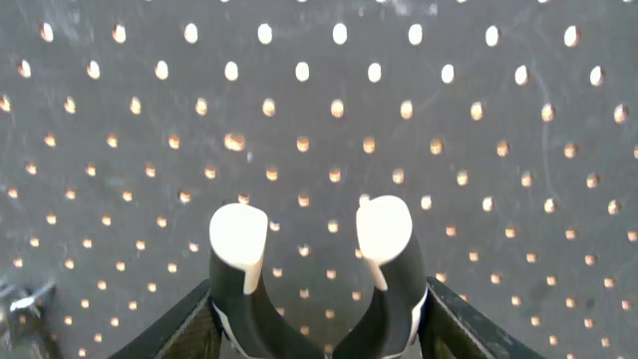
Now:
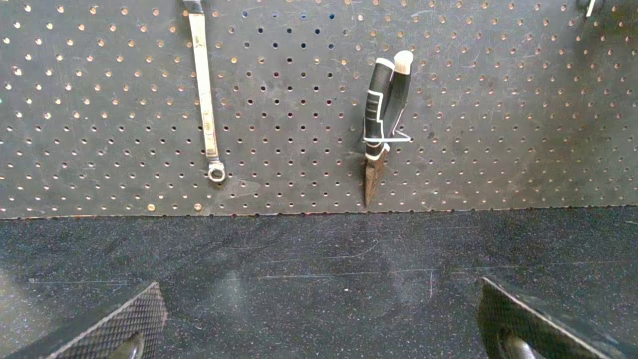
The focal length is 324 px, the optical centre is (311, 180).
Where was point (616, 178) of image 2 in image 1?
out of view
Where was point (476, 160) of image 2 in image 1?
out of view
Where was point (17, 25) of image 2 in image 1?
out of view
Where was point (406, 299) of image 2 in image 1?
out of view
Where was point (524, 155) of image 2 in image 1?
out of view
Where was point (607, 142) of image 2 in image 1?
out of view
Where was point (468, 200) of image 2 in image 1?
out of view
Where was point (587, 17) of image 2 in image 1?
out of view
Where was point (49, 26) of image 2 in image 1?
out of view
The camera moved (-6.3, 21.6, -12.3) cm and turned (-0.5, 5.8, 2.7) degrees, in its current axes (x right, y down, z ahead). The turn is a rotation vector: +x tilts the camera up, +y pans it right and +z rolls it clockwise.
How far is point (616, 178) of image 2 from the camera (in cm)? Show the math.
Same point in image 1: out of view, so can't triangulate
Estimated depth ≈ 38.8 cm
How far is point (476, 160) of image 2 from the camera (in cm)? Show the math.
Same point in image 1: out of view, so can't triangulate
Estimated depth ≈ 36.6 cm
